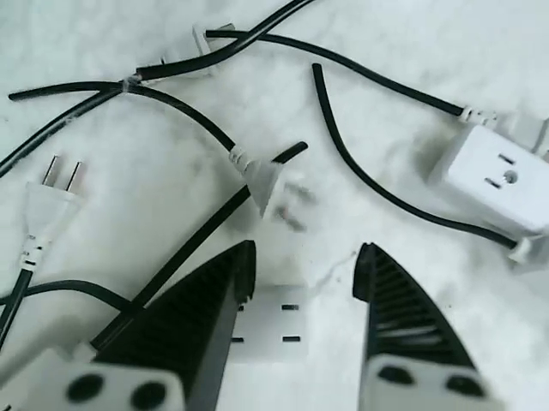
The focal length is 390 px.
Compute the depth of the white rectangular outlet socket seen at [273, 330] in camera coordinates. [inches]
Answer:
6.5 in.
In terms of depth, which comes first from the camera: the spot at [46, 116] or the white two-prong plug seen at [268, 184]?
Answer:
The white two-prong plug seen at [268, 184].
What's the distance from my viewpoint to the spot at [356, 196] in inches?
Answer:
6.9 in.
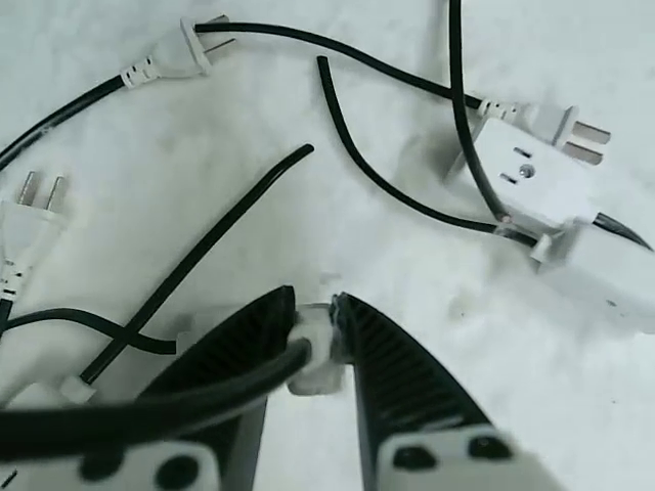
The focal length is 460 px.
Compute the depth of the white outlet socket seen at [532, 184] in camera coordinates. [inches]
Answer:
6.8 in.
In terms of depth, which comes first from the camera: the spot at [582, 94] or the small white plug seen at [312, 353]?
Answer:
The small white plug seen at [312, 353].
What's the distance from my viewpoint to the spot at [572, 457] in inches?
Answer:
6.8 in.
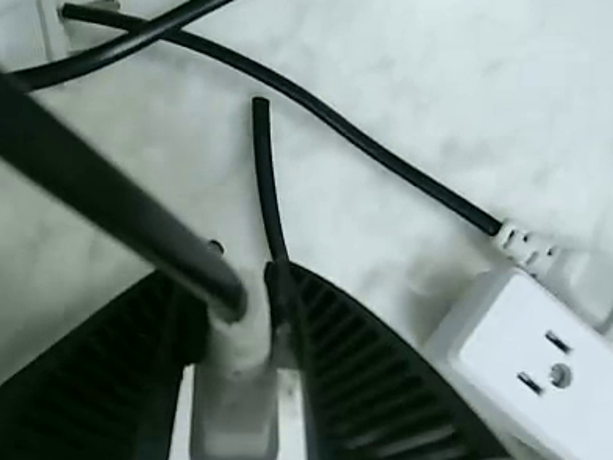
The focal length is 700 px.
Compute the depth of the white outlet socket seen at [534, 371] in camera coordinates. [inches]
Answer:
6.6 in.
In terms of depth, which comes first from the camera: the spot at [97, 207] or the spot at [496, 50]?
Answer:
The spot at [97, 207].
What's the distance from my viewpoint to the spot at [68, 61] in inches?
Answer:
6.3 in.
